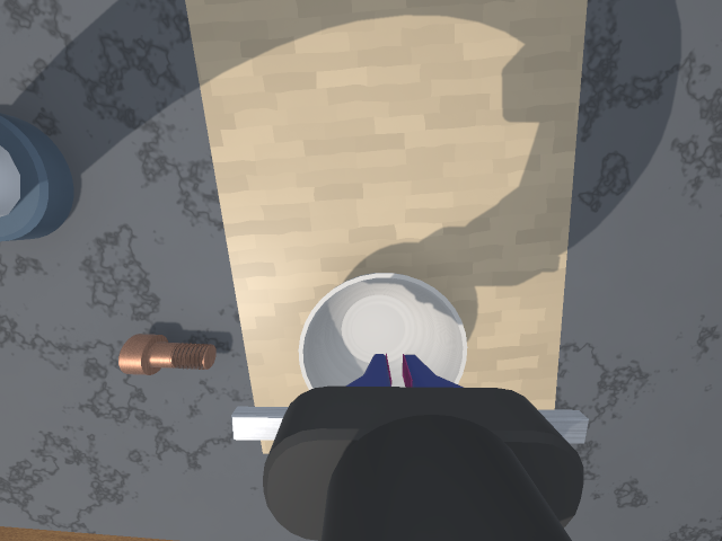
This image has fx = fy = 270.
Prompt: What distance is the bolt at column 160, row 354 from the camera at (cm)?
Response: Roughly 21.0 cm.

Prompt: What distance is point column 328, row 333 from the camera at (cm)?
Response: Roughly 21.9 cm.

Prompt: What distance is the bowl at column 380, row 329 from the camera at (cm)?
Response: Roughly 22.9 cm.

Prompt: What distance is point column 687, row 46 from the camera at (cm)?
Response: Roughly 19.4 cm.

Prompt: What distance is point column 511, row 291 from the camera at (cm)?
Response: Roughly 22.9 cm.

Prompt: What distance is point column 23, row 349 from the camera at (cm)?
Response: Roughly 23.3 cm.

